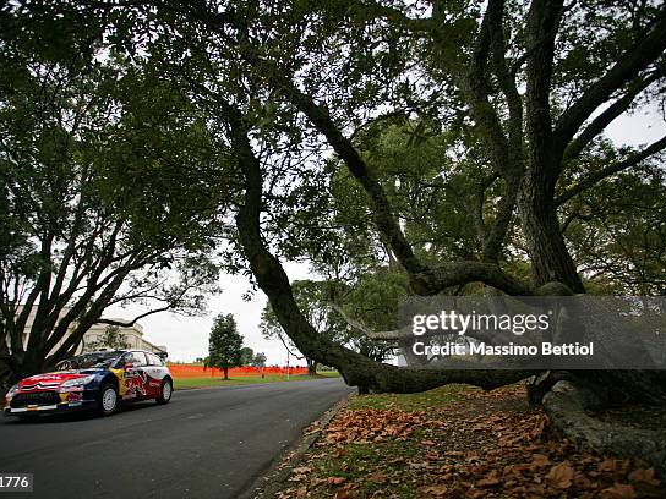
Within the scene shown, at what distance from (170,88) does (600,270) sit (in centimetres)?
2132

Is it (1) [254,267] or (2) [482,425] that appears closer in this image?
(1) [254,267]

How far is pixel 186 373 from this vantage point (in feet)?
132

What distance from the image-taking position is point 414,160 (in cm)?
1501

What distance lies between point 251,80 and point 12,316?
57.0ft

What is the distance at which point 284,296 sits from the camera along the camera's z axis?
5.03m

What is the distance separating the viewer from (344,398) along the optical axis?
15956 mm

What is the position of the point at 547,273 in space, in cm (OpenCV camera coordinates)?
(373, 41, 753)

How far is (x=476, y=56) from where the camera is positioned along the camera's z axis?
7.22m

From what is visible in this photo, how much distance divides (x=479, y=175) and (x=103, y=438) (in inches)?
483

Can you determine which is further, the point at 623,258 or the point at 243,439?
the point at 623,258

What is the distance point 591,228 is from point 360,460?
725 inches

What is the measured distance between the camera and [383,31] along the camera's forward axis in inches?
188

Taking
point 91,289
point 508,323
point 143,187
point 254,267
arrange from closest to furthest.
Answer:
point 254,267, point 143,187, point 508,323, point 91,289

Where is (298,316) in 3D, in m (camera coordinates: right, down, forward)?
(-0.40, 0.76, 4.92)

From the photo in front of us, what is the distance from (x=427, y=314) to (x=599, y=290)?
589 inches

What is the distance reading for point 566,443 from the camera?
5.20 metres

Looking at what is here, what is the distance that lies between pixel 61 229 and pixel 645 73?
18.0 metres

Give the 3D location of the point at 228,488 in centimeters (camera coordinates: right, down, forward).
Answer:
(-120, 275, 496)

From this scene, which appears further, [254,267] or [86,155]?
[86,155]

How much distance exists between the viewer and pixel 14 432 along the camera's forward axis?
867 centimetres

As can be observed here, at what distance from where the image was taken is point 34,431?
8824 millimetres

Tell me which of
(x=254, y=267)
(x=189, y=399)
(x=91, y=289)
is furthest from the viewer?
(x=91, y=289)
